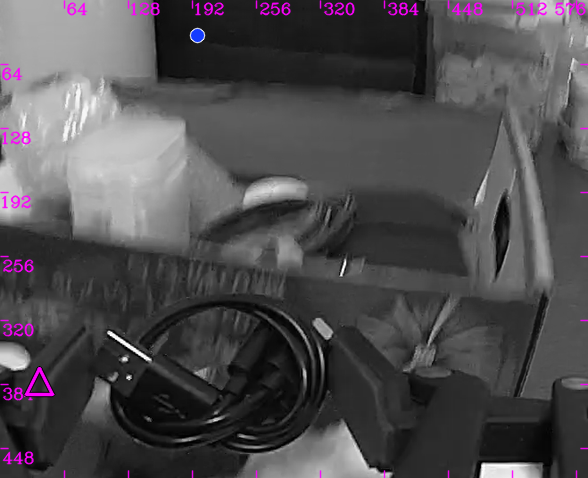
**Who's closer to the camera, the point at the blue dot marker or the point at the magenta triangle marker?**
point at the magenta triangle marker

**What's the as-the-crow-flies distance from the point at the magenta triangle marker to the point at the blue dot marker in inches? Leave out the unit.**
22.0

